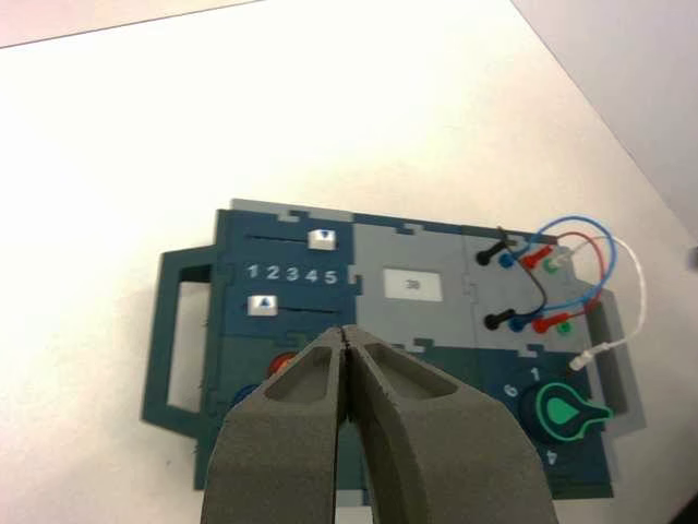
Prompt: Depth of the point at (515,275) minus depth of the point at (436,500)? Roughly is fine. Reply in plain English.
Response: Around 0.35 metres, I think.

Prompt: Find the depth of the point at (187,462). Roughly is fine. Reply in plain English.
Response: About 0.36 metres.

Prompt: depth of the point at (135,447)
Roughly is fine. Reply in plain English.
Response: 0.35 metres, roughly.

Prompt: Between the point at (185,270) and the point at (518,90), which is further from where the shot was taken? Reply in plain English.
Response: The point at (518,90) lies farther out.

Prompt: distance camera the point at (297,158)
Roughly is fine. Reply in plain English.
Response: The depth is 0.50 metres.

